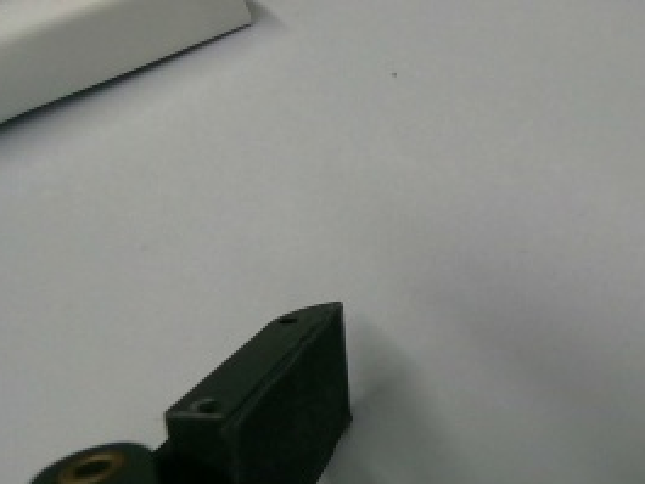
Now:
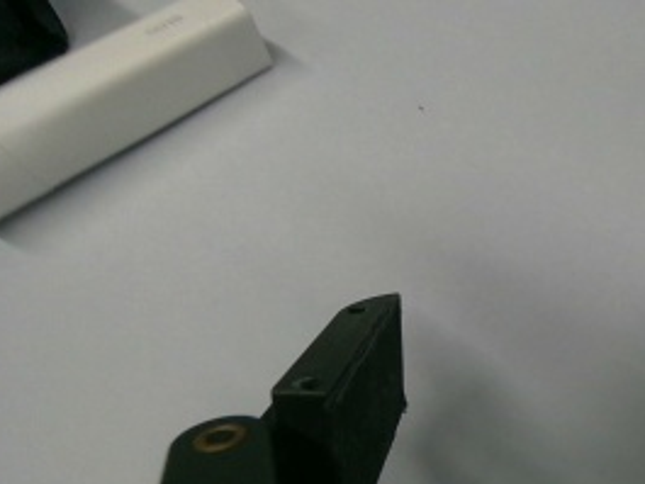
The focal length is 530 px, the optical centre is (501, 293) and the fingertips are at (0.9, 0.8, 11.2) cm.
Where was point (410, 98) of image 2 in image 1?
[386, 64]
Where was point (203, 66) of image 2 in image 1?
[173, 13]
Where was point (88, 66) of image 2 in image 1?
out of view
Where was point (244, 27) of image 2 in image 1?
out of view
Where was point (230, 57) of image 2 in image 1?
[206, 9]
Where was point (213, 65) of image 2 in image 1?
[184, 13]
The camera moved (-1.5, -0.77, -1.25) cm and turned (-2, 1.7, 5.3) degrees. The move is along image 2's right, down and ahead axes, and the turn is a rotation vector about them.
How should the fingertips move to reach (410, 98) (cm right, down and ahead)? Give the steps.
Match in image 1: (386, 64)
Lens distortion: small
With the camera's turn undone = (386, 64) rotated by (2, -1.7, -5.3) degrees = (345, 53)
Disparity in x = 345 - 410 = -65 px
Pixels from centre = 345 - 501 = -156 px
Depth = (focal length × move right - pixels from centre × move ahead) / disparity = (530 × (-1.5) - (-156) × (-1.25)) / (-65) = (-795 - 195) / (-65) = -990 / (-65) = 15.2 cm
Right of the camera = (x - centre x) × depth / focal length = (410 - 501) × 15.2 / 530 = -2.6 cm
Down from the camera = (y - centre y) × depth / focal length = (98 - 293) × 15.2 / 530 = -5.6 cm
From the fingertips = (right, down, depth) - fingertips = (-2.6, -5.6, 15.2) - (0.9, 0.8, 11.2) = (-3.5, -6.4, 4.0) cm
If I closed now, would that point be between the fingertips? no
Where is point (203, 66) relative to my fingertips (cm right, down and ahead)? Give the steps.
Match in image 1: (173, 13)
Lens distortion: small
With the camera's turn undone = (173, 13) rotated by (2, -1.7, -5.3) degrees = (118, 17)
Disparity in x = 118 - 203 = -85 px
Pixels from centre = 118 - 501 = -383 px
Depth = (focal length × move right - pixels from centre × move ahead) / disparity = (530 × (-1.5) - (-383) × (-1.25)) / (-85) = (-795 - 478.75) / (-85) = -1273.75 / (-85) = 15.0 cm
Right of the camera = (x - centre x) × depth / focal length = (203 - 501) × 15.0 / 530 = -8.4 cm
Down from the camera = (y - centre y) × depth / focal length = (66 - 293) × 15.0 / 530 = -6.4 cm
From the fingertips = (right, down, depth) - fingertips = (-8.4, -6.4, 15.0) - (0.9, 0.8, 11.2) = (-9.3, -7.2, 3.8) cm
If I closed now, would that point be between the fingertips? no
